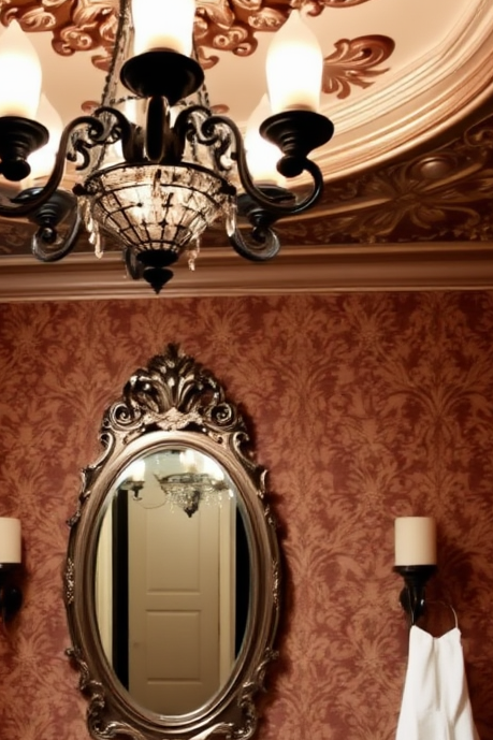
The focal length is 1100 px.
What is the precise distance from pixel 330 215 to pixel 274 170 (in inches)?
43.4

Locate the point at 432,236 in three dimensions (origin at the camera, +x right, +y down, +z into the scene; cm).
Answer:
(50, -36, 305)

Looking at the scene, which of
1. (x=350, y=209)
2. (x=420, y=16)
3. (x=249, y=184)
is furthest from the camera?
(x=350, y=209)

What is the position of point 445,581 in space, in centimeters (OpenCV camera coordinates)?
(54, 58, 309)

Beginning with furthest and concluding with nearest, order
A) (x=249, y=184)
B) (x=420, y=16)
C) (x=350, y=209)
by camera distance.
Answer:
(x=350, y=209), (x=420, y=16), (x=249, y=184)

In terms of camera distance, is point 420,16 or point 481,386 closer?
point 420,16

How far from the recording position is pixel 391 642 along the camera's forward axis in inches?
121

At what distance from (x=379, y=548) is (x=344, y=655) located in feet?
1.02

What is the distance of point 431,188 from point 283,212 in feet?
3.80

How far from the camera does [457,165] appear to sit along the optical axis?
2.52 meters

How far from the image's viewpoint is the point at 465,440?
3.12 meters

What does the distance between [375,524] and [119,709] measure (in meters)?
0.88

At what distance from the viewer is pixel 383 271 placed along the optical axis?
315 centimetres

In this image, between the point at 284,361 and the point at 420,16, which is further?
the point at 284,361

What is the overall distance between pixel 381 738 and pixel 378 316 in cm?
116

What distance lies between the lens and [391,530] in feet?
10.2

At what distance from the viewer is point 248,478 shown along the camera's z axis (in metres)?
3.09

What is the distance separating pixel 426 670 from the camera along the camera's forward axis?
9.58 feet

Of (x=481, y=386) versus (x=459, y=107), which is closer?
(x=459, y=107)

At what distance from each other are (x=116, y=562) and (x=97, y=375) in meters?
0.54

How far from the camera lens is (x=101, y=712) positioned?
3.05m

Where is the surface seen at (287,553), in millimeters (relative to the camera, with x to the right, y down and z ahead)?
(112, 516, 3114)

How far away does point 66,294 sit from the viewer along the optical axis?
10.5 ft
